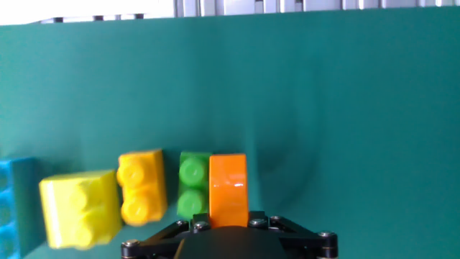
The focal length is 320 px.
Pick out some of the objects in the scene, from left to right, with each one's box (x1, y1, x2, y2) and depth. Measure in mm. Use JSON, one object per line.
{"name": "blue toy block", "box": [0, 158, 46, 259], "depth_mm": 309}
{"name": "yellow toy block", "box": [40, 171, 122, 250], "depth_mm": 280}
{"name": "yellow toy block", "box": [117, 150, 167, 226], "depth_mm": 279}
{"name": "green toy block", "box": [178, 152, 212, 219], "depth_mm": 298}

